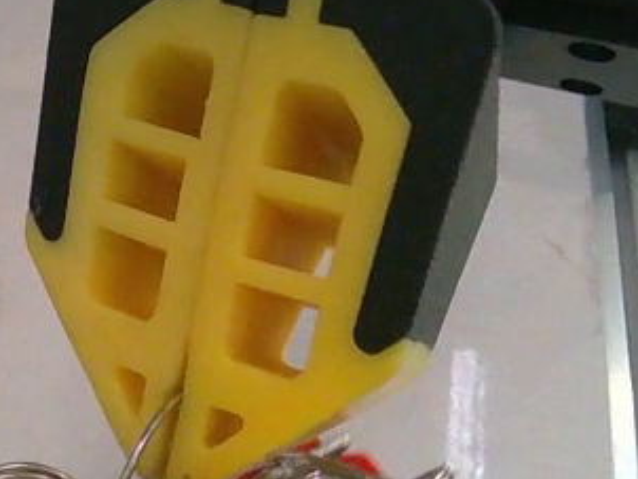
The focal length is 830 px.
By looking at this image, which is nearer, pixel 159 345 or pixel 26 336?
pixel 159 345

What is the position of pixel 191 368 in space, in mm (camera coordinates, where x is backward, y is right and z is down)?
(-100, -16, 16)

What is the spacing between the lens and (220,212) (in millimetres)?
95

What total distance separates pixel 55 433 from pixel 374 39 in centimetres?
21.4

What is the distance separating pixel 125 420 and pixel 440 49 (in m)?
0.059

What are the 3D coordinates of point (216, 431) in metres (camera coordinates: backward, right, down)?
(-0.103, -0.013, 0.024)

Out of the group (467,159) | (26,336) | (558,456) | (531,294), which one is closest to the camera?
(467,159)

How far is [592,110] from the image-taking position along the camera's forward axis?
1.246 feet

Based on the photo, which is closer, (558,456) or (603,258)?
(558,456)

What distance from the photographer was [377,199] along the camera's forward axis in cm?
9.1

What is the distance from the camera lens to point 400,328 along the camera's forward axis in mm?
93

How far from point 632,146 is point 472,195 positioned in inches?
11.82

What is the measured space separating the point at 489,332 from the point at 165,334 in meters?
0.230

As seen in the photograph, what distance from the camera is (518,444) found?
11.68 inches

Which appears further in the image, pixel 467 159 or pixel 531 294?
pixel 531 294

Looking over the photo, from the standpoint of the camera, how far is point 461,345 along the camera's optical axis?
0.311m

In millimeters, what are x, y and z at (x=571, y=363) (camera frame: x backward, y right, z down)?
(-317, 89, 45)

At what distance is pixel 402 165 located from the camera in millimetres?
89

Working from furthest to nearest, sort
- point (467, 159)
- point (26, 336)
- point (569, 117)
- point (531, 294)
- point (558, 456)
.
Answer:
point (569, 117), point (531, 294), point (558, 456), point (26, 336), point (467, 159)

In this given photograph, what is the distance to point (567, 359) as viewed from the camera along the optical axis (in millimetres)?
317

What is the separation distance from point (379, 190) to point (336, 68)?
14 millimetres

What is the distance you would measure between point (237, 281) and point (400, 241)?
0.019 m

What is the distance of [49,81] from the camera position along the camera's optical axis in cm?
9.9
